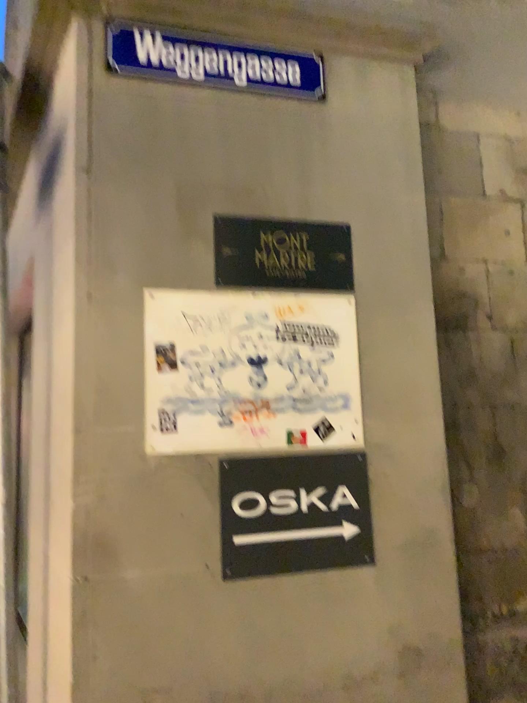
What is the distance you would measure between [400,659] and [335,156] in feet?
6.23

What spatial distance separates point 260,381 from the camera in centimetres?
209

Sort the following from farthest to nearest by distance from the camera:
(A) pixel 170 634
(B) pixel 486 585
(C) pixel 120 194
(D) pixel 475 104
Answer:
(D) pixel 475 104 > (B) pixel 486 585 > (C) pixel 120 194 > (A) pixel 170 634

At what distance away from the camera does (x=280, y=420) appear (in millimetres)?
2092

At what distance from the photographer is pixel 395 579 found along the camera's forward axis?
6.95 feet

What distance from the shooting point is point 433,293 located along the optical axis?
2.44 meters

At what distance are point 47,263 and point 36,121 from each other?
783 mm

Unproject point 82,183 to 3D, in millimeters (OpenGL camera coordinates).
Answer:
(-628, 558, -2033)

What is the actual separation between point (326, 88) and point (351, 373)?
45.9 inches

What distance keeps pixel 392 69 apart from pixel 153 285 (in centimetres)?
139

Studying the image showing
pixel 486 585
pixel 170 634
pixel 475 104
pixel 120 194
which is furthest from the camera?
pixel 475 104

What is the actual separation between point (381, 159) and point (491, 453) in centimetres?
129

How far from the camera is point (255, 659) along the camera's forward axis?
1939 mm

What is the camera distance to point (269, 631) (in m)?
1.97

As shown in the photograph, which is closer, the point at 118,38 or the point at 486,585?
the point at 118,38

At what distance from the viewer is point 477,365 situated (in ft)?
8.11

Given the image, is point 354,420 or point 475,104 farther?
point 475,104

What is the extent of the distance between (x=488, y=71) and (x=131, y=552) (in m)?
2.61

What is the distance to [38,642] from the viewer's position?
223cm

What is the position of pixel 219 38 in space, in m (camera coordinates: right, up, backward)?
(-0.17, 1.18, -2.25)

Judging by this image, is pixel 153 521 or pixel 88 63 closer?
pixel 153 521

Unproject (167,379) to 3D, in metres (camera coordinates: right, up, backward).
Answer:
(-0.33, -0.12, -2.00)

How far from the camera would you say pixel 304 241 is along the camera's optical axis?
2.23 meters
